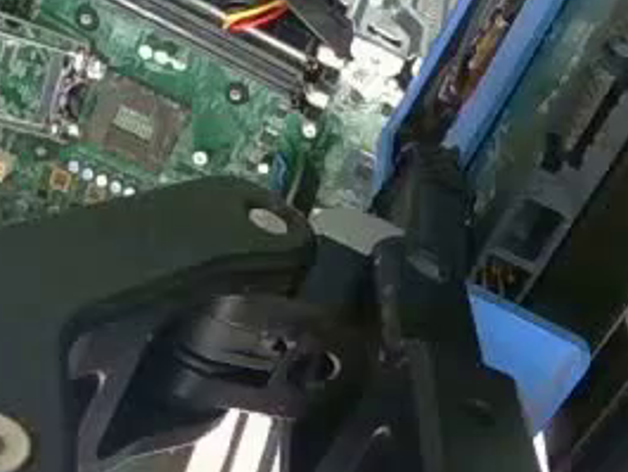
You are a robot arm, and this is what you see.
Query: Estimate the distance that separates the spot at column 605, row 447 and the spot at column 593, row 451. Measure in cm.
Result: approximately 0.2 centimetres
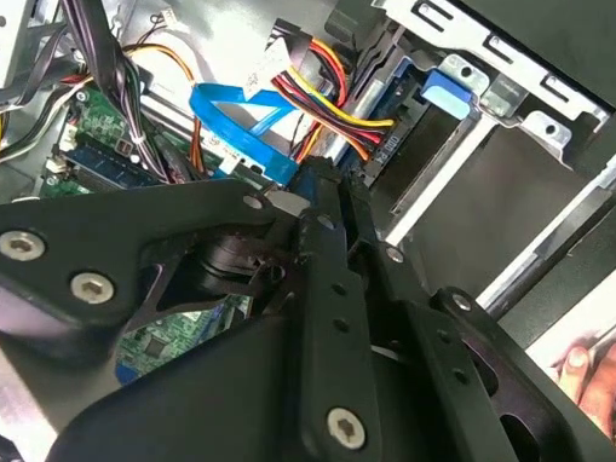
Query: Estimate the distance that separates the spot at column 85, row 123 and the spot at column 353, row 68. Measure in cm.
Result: approximately 18.9 centimetres
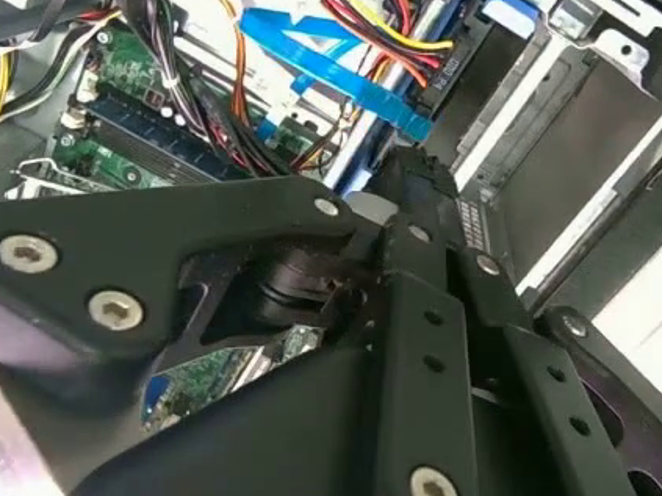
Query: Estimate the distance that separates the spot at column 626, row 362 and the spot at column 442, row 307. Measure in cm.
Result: approximately 4.2 centimetres
